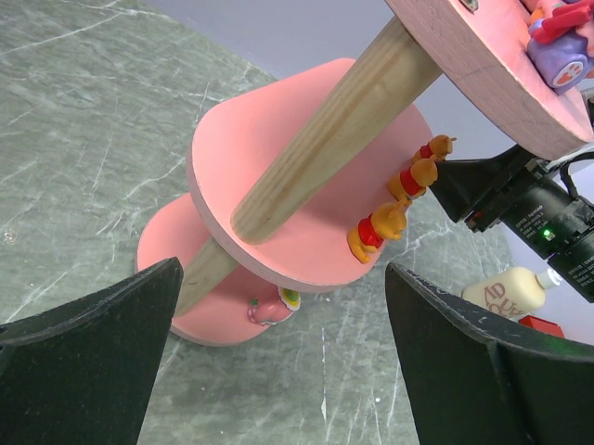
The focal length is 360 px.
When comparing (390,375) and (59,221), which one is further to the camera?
(390,375)

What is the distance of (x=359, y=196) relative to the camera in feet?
1.075

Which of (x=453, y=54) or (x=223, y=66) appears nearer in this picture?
(x=453, y=54)

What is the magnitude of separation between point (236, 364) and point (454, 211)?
284 mm

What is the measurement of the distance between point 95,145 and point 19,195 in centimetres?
10.4

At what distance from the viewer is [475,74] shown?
0.123 meters

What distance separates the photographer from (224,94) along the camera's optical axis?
23.96 inches

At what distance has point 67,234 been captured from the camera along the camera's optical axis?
0.363 m

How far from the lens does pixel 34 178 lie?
14.65 inches

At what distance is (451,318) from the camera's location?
0.086 meters

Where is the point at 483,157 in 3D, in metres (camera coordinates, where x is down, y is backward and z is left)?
(-0.167, -0.889, -0.462)

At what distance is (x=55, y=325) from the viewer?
80 mm

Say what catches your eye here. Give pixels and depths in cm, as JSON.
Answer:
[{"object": "pink-and-white egg-like toy", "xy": [274, 309], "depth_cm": 35.4}]

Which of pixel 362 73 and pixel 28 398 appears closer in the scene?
pixel 28 398

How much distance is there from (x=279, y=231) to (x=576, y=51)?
7.15 inches

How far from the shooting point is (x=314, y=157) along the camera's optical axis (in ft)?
0.577

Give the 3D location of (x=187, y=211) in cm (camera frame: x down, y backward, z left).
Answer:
(-1.5, -42.2, 12.5)

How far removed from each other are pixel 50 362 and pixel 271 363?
0.366 m
